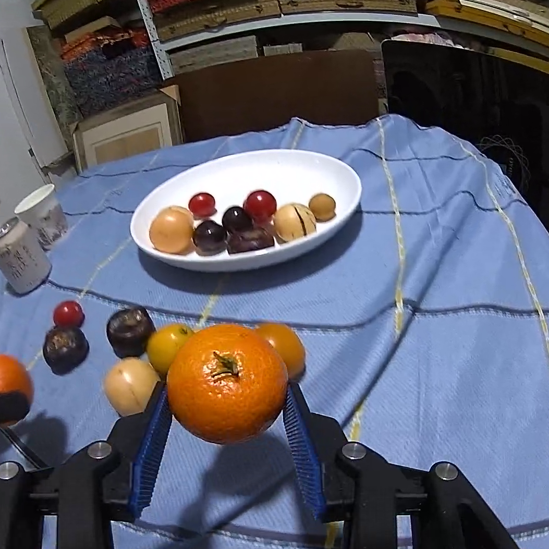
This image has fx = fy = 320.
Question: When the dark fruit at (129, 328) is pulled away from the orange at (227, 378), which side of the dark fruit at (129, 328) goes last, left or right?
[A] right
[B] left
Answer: A

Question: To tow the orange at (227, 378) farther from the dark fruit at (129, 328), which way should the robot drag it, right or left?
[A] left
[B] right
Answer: B

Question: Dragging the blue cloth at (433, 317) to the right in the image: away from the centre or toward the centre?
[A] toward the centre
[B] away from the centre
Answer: B

